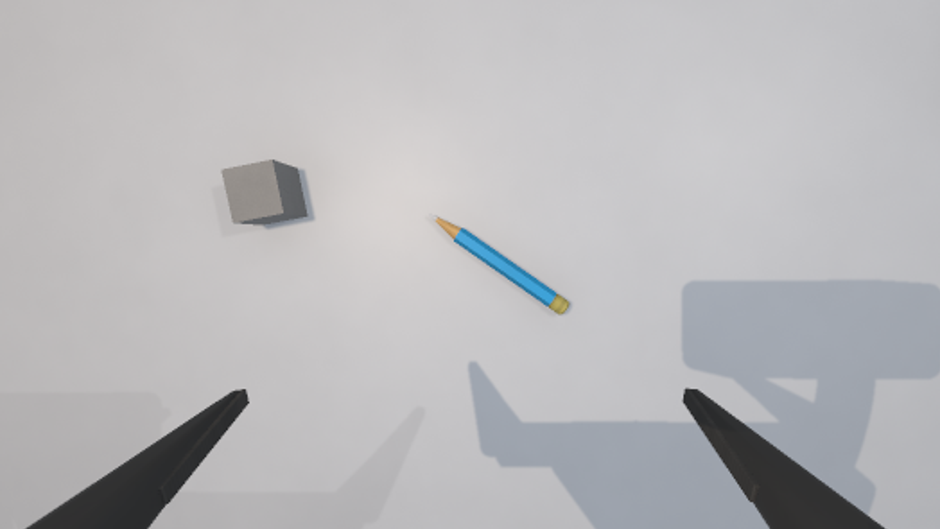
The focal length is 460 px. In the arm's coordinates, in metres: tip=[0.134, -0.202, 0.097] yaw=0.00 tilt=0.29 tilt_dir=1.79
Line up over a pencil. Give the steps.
Pencil: at (504, 266)
Spot straight below the gripper: (493, 311)
Offset right in the image ≈ 0.006 m
Offset up in the image ≈ 0.025 m
Image right, in the arm's axes = (cos(yaw), sin(yaw)) = (cos(0.00), sin(0.00)) = (1.000, 0.000)
Image up, in the arm's axes = (-sin(yaw), cos(yaw)) = (0.000, 1.000)
Move = offset right × image right + offset up × image up = 0.006 × (1.000, 0.000) + 0.025 × (0.000, 1.000) = (0.006, 0.025) m
Target = tip + move = (0.134, -0.202) + (0.006, 0.025) = (0.140, -0.177) m
Length of the move = √(0.006² + 0.025²) = 0.026 m
Lined up before the move (within 0.02 m)? 0.026 ≥ 0.02, so no
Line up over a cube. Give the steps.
Cube: at (264, 192)
Spot straight below the gripper: (493, 311)
Offset right in the image ≈ -0.112 m
Offset up in the image ≈ 0.061 m
Image right, in the arm's axes = (cos(yaw), sin(yaw)) = (cos(0.00), sin(0.00)) = (1.000, 0.000)
Image up, in the arm's axes = (-sin(yaw), cos(yaw)) = (0.000, 1.000)
Move = offset right × image right + offset up × image up = -0.112 × (1.000, 0.000) + 0.061 × (0.000, 1.000) = (-0.112, 0.061) m
Target = tip + move = (0.134, -0.202) + (-0.112, 0.061) = (0.022, -0.141) m
Length of the move = √((-0.112)² + 0.061²) = 0.128 m
Lined up before the move (within 0.02 m)? 0.128 ≥ 0.02, so no
